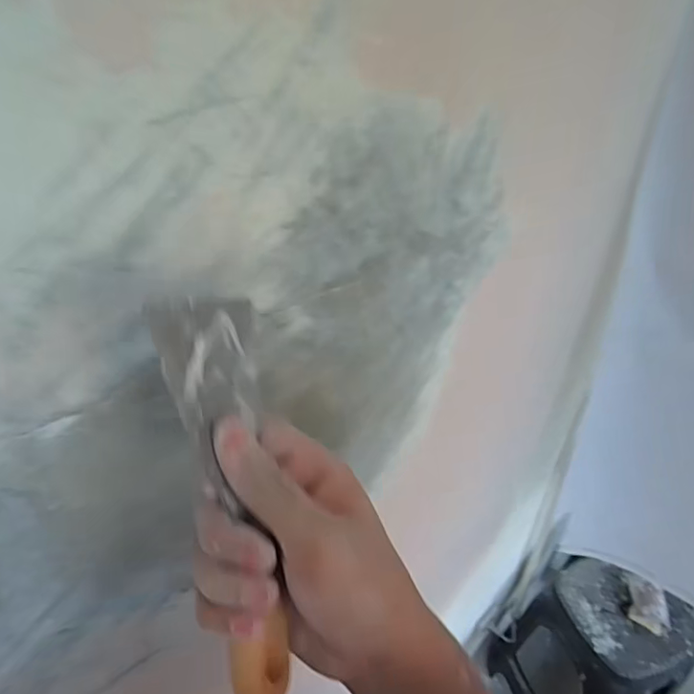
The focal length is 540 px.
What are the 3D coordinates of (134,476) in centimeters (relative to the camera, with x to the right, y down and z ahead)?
(-10.4, 6.5, 27.3)

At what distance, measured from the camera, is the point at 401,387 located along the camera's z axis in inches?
17.09

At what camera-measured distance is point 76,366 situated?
0.233m

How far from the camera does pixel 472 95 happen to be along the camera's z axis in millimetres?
339

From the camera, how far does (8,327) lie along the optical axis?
21.0 centimetres

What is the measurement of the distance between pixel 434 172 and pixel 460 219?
0.054m

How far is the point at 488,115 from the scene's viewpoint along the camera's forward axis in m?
0.358

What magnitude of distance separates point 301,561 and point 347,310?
6.94 inches

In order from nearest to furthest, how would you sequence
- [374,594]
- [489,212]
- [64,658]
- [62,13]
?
[62,13] → [374,594] → [64,658] → [489,212]

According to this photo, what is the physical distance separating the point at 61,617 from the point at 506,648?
135.8cm

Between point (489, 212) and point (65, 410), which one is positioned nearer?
point (65, 410)

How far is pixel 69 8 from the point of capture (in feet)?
0.605

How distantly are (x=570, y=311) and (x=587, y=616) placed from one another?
0.810m

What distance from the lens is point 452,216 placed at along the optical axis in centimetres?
37.6

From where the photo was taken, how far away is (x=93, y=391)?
0.243m

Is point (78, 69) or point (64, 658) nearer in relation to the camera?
point (78, 69)

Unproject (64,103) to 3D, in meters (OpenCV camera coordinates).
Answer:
(-0.091, -0.078, 0.194)

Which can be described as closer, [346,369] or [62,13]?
[62,13]

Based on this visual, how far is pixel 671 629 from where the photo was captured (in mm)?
1072

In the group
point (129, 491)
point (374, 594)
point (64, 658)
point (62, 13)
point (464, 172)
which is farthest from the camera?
point (464, 172)

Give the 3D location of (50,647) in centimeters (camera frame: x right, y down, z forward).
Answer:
(-16.0, 16.4, 29.2)

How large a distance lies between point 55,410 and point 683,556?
88.7cm

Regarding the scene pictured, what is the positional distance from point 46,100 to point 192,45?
5.6 centimetres
